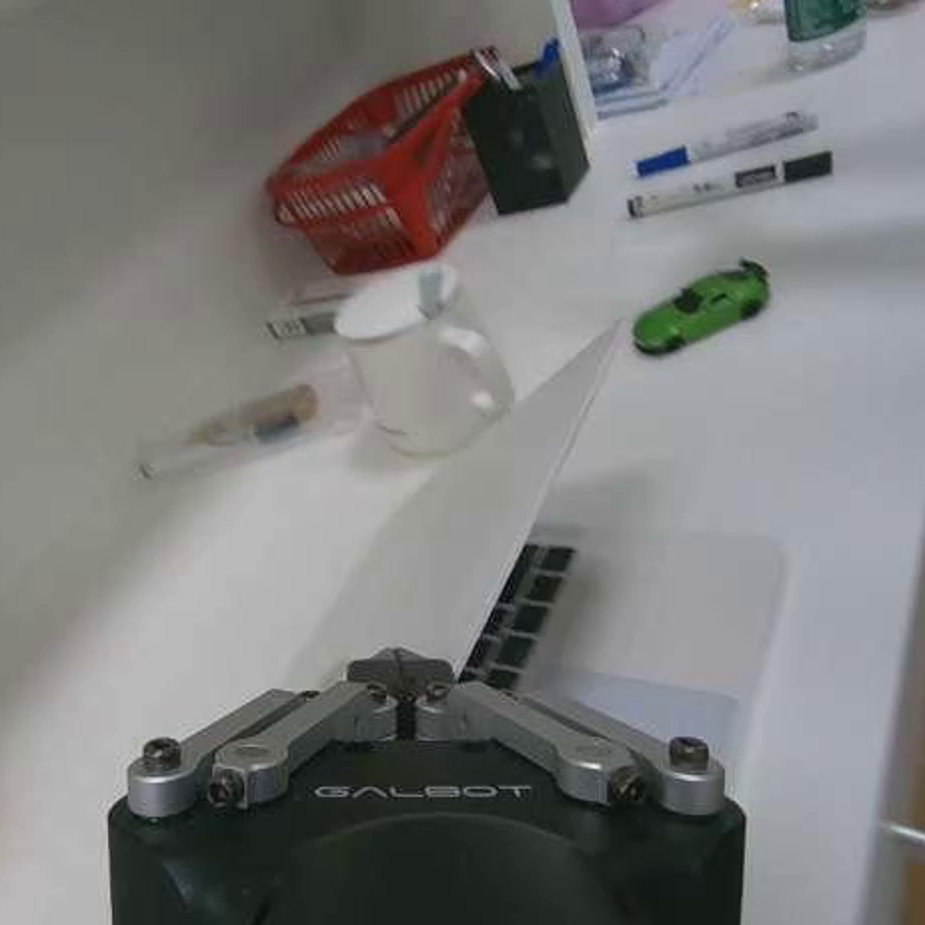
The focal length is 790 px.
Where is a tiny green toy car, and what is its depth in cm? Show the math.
Position in the image: (725, 299)
Opposite edges: (691, 284), (712, 334)
Size in the image = sqrt((712 - 691)^2 + (334 - 284)^2) = 54 px
Actual size ≈ 3.4 cm
Distance = focal length * actual size / size in the image = 790 * 3.4 / 54 = 49.7 cm
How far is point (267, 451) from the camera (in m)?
0.605
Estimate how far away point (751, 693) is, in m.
0.305
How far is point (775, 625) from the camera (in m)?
0.323
